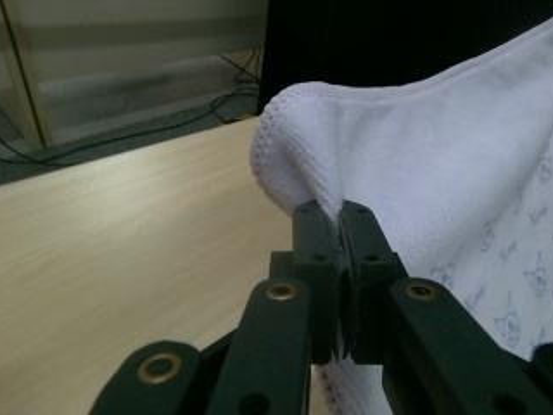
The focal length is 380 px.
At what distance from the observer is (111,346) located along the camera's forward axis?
0.263 meters

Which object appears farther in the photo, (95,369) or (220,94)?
(220,94)

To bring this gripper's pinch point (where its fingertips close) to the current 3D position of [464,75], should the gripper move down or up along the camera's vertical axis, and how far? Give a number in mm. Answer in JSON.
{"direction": "up", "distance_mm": 78}

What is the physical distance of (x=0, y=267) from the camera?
0.969 ft

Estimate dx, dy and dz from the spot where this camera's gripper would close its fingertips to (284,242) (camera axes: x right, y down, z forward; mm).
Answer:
(-7, 26, 247)

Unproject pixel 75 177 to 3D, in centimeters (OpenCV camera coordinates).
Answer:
(-20.0, -3.0, 38.1)

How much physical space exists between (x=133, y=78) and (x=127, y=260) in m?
1.806

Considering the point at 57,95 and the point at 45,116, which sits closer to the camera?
the point at 45,116

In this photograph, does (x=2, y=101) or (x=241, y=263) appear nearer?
(x=241, y=263)

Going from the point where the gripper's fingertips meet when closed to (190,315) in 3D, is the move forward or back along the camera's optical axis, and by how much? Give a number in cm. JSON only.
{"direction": "forward", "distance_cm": 17.6}

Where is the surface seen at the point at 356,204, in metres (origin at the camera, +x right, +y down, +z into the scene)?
(0.023, -0.001, 0.107)

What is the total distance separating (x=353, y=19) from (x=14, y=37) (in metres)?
1.010

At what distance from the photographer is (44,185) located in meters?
0.365

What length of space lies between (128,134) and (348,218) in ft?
5.278

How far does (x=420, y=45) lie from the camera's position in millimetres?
1037

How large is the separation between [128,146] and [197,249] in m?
1.293

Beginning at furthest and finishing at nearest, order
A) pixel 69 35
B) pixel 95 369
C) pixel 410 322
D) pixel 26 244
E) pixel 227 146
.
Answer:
pixel 69 35 > pixel 227 146 > pixel 26 244 > pixel 95 369 > pixel 410 322

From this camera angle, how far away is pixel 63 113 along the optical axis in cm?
156.0

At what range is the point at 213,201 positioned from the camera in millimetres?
386

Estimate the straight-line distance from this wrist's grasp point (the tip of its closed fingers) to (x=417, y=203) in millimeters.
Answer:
58

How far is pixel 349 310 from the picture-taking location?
8.1 cm

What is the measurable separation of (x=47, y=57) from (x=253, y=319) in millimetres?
1470

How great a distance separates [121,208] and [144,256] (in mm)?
65

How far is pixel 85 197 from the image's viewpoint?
36.3 centimetres

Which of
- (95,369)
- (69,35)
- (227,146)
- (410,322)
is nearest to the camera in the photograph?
(410,322)

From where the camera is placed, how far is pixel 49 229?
0.329 metres

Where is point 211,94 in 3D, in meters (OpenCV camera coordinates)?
(-0.328, -0.577, 1.929)
